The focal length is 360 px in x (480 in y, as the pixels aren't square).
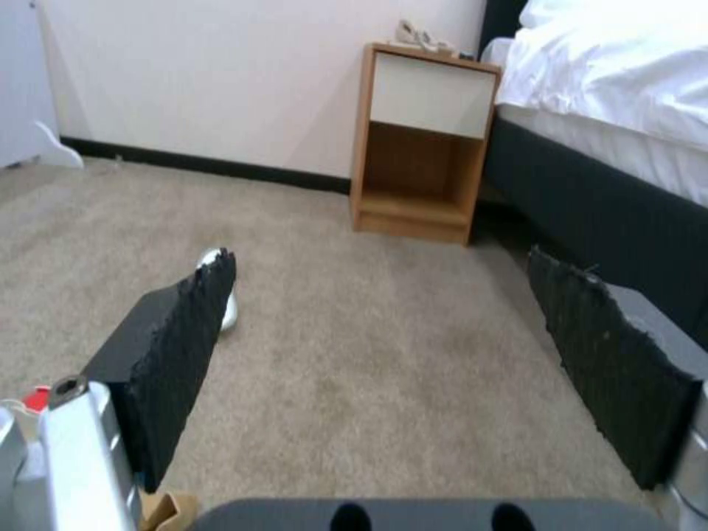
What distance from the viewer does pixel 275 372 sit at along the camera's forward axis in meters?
0.660

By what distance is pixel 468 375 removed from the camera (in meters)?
0.730

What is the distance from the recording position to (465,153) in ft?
4.092

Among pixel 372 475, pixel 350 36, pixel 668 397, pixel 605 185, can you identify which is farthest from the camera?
pixel 350 36

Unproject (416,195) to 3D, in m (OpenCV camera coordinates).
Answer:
(0.232, -0.200, 1.364)

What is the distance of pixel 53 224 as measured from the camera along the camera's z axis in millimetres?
951

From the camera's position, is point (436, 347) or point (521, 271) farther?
point (521, 271)

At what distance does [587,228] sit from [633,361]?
0.795m

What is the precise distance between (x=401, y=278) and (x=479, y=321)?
0.224 m

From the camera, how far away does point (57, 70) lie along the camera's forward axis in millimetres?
1300

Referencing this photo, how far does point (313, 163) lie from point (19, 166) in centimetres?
99.3

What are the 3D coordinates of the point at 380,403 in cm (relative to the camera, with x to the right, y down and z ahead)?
(4.6, 18.2, 63.7)

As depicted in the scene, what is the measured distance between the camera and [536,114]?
3.032ft

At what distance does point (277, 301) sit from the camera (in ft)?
2.723

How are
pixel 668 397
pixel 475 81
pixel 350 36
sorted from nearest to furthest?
1. pixel 668 397
2. pixel 475 81
3. pixel 350 36

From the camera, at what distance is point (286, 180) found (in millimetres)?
1458

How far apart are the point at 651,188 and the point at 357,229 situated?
2.565 ft

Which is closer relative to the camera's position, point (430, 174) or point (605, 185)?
point (605, 185)

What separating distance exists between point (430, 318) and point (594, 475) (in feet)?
1.269

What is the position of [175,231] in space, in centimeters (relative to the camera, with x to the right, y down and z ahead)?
(-50.9, -7.1, 101.6)

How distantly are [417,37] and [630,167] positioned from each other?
2.230ft

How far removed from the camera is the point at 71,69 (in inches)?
51.18

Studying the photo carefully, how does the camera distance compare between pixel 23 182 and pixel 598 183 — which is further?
pixel 23 182
